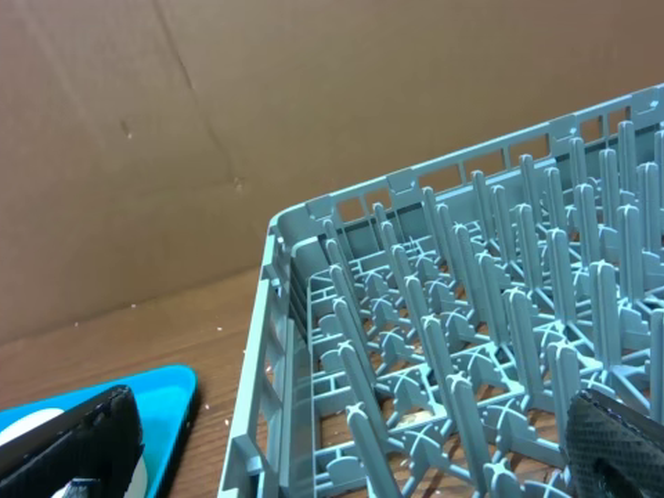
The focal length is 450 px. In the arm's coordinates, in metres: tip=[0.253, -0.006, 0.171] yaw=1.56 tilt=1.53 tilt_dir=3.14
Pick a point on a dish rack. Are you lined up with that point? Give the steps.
Dish rack: pixel (627, 295)
Where the gripper would land if lowered vertically: below the image
Error right in the image: about 0.165 m
Error up in the image: about 0.217 m
Image right, in the arm's axes = (cos(yaw), sin(yaw)) = (cos(1.56), sin(1.56)) = (0.011, 1.000)
Image up, in the arm's axes = (-sin(yaw), cos(yaw)) = (-1.000, 0.011)
Move = error right * image right + error up * image up = 0.165 * (0.011, 1.000) + 0.217 * (-1.000, 0.011) = (-0.215, 0.167) m
Target = tip + move = (0.253, -0.006) + (-0.215, 0.167) = (0.038, 0.161) m
Distance to move = sqrt((-0.215)^2 + 0.167^2) = 0.272 m
Lined up (within 0.02 m)? 0.272 >= 0.02, so no
